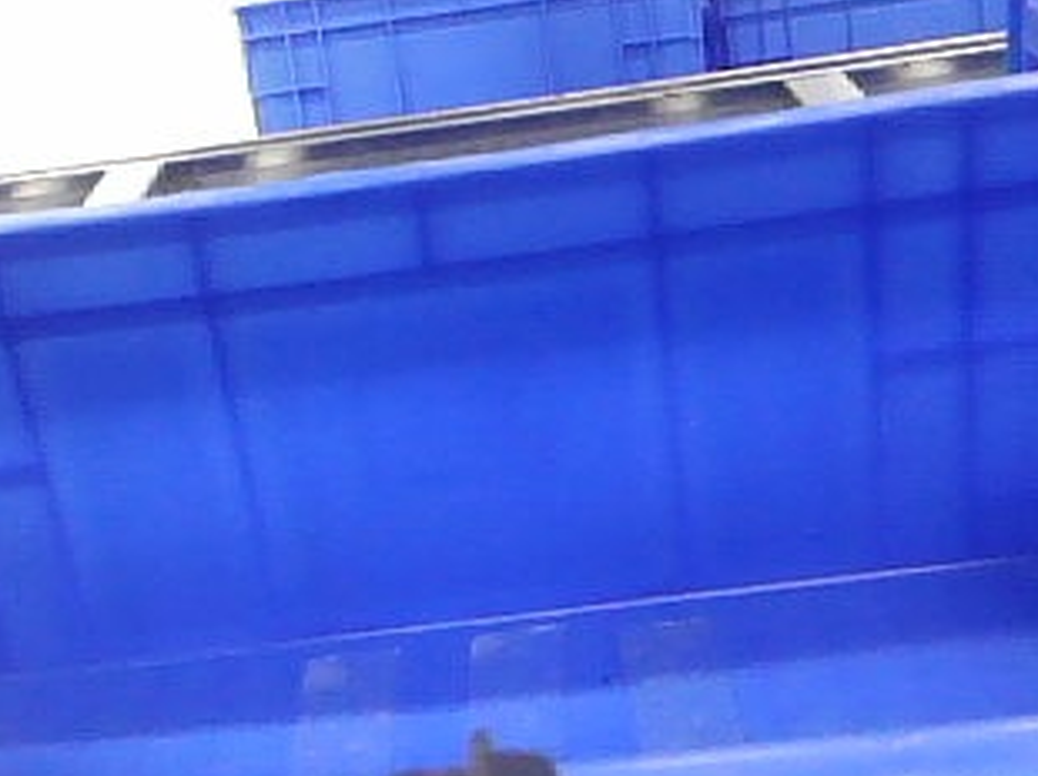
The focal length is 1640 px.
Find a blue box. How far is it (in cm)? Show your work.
Location: (601, 21)
Endpoints: (250, 71), (701, 8)
Span in the image = √((701 - 250)² + (71 - 8)²) = 455 px
Actual span ≈ 42.6 cm
Depth = focal length × actual span / span in the image = 1640 × 42.6 / 455 = 153.5 cm
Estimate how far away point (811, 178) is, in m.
0.494
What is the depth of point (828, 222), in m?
0.499
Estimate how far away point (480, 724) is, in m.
0.509
